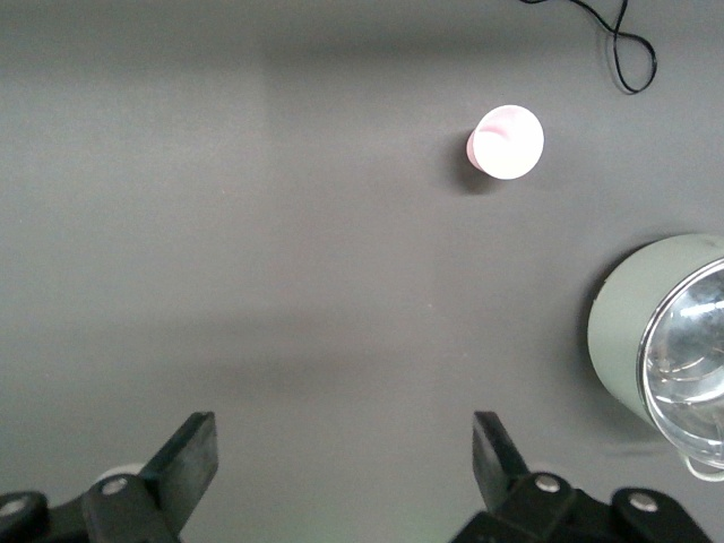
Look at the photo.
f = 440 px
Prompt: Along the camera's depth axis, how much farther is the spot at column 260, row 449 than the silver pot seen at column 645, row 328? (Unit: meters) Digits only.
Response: 0.18

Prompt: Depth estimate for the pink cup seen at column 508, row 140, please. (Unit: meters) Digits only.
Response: 0.51

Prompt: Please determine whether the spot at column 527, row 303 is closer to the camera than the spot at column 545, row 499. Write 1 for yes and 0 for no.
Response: 0

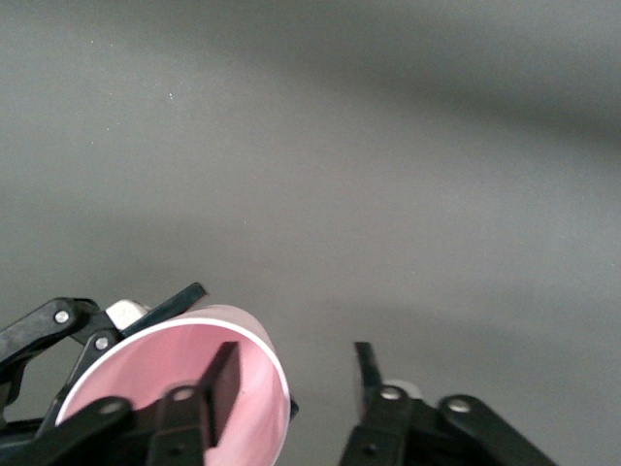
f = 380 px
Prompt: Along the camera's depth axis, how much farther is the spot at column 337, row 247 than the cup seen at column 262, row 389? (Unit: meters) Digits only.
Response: 0.26

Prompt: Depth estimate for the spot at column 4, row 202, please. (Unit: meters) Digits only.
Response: 0.44

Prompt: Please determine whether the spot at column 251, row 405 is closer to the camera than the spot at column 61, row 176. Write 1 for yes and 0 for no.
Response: 1

